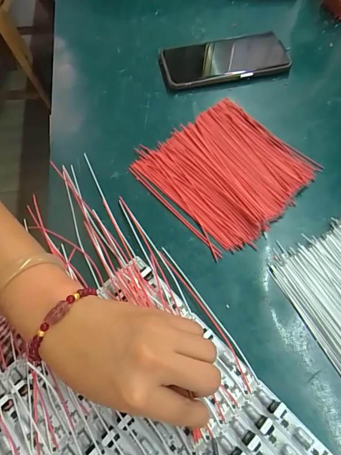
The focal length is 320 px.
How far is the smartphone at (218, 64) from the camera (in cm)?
43.1
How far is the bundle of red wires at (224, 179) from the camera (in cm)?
34.8
